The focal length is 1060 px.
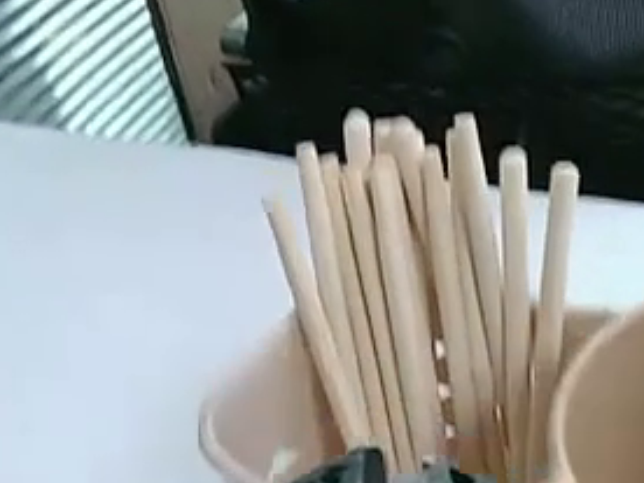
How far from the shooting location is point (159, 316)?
1.641 ft

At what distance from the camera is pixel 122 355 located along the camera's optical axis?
18.99 inches

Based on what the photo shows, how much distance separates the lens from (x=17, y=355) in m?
0.493

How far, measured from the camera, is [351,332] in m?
0.240

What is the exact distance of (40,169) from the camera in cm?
61.0

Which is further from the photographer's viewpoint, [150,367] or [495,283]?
[150,367]

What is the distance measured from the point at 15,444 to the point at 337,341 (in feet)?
0.825

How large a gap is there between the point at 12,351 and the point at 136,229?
0.092 m

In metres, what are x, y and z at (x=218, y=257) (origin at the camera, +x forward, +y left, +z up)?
(0.527, 0.051, -0.008)

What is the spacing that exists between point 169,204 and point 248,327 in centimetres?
11.1

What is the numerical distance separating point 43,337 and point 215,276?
3.29 inches

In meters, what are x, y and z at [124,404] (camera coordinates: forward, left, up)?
(0.456, 0.084, -0.070)

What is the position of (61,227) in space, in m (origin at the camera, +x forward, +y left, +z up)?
(0.565, 0.134, 0.007)

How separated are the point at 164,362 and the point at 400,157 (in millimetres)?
268

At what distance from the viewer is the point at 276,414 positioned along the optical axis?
0.799 feet

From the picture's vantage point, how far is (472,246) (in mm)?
235

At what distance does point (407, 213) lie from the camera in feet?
0.773

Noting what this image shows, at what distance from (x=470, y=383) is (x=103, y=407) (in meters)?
0.249

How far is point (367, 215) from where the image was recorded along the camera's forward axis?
0.231m
